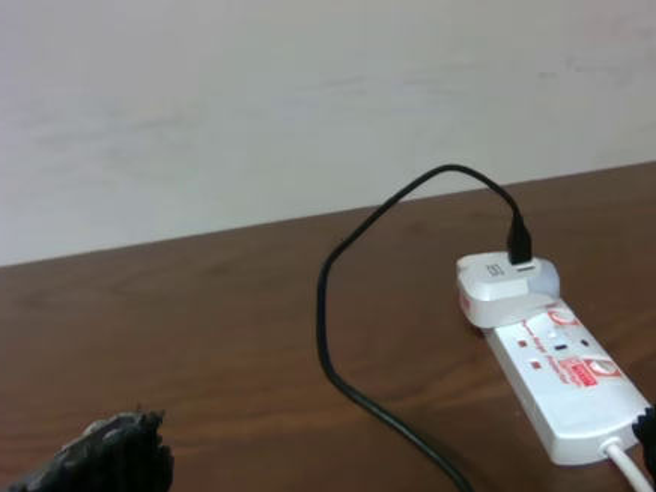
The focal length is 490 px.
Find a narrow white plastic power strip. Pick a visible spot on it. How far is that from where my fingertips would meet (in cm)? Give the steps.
Where the fingertips would meet: pixel (385, 447), depth: about 9.5 cm
Narrow white plastic power strip: pixel (583, 400), depth: about 28.3 cm
Ahead = object depth - fingertip depth = 28.3 - 9.5 = 18.8 cm
Right of the fingertips: about 11.4 cm
Down from the fingertips: about 4.2 cm
Distance = sqrt(ahead^2 + right^2 + down^2) = sqrt(18.8^2 + 11.4^2 + 4.2^2) = 22.4 cm
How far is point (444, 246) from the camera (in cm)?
51.2
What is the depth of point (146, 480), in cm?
9.3
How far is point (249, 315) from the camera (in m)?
0.442
